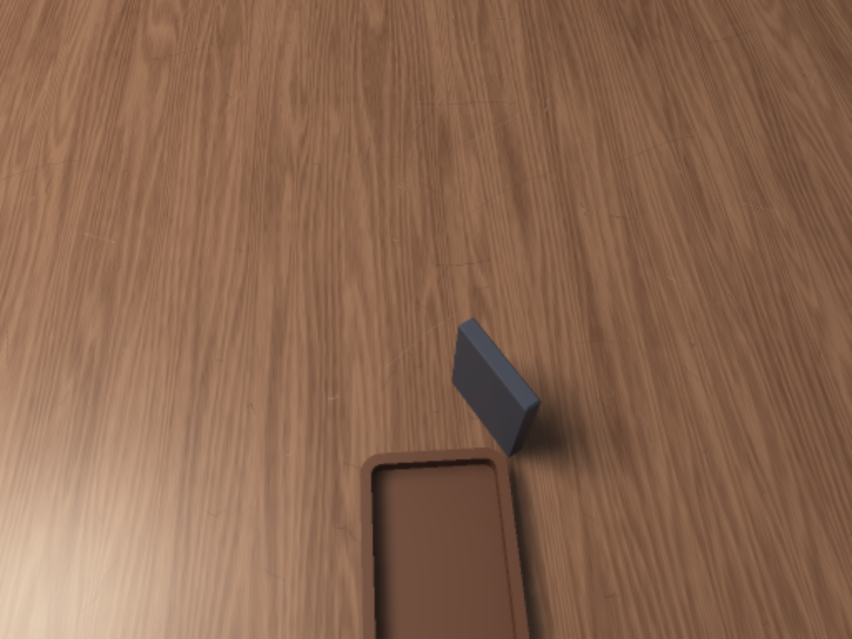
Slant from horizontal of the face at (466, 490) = 0°
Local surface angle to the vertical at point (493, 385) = 1°
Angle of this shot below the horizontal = 60°
